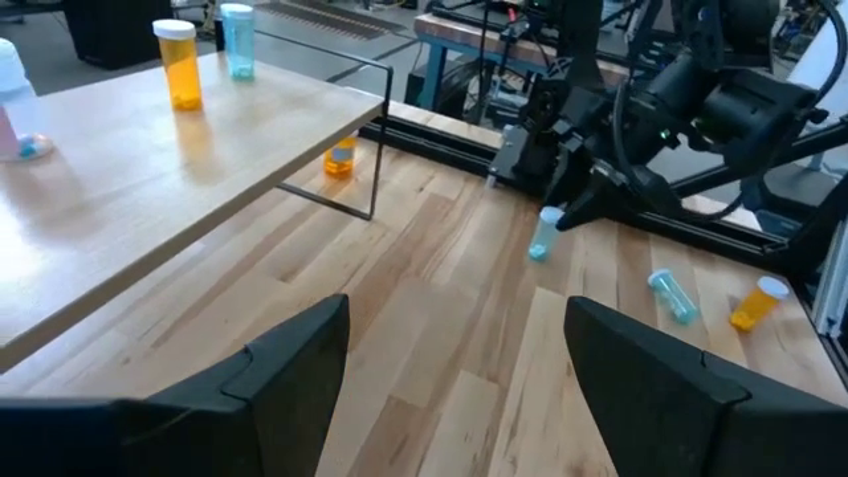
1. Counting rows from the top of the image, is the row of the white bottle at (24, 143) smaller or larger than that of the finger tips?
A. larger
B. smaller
B.
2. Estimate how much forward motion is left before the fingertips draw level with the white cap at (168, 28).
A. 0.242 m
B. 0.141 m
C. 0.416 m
A.
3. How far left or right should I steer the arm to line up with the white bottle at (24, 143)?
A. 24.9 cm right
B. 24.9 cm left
B.
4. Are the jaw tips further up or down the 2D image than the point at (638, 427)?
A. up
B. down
A.
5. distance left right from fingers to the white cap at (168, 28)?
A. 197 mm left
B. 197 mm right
A.
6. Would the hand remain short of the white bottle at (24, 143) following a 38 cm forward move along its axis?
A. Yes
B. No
B.
